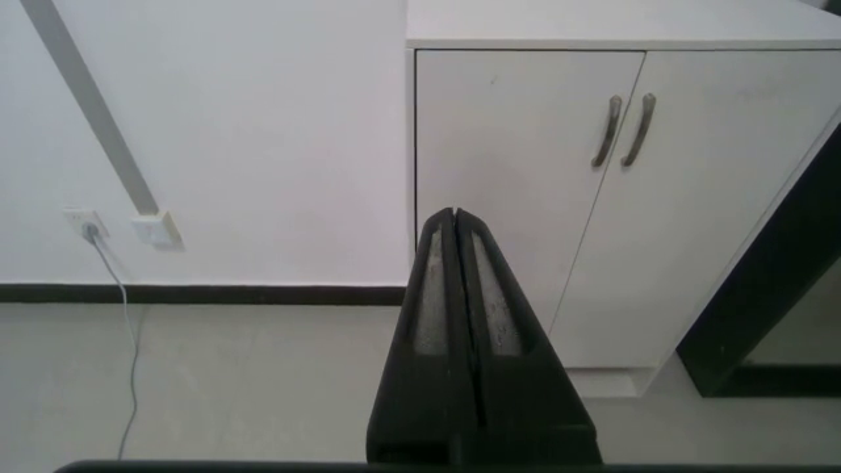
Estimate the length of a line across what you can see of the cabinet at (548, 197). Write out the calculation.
Real size ≈ 52.7 cm
Opposite edges: (415, 197), (782, 197)
Size in the image = 782 - 415 = 367 px
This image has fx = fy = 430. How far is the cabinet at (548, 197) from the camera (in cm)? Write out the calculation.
Depth = focal length * real size / size in the image = 430 * 52.7 / 367 = 61.7 cm
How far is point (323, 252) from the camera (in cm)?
108.6
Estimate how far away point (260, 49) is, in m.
0.756
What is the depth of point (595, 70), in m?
0.490
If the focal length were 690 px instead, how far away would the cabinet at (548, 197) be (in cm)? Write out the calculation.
Depth = focal length * real size / size in the image = 690 * 52.7 / 367 = 99.1 cm
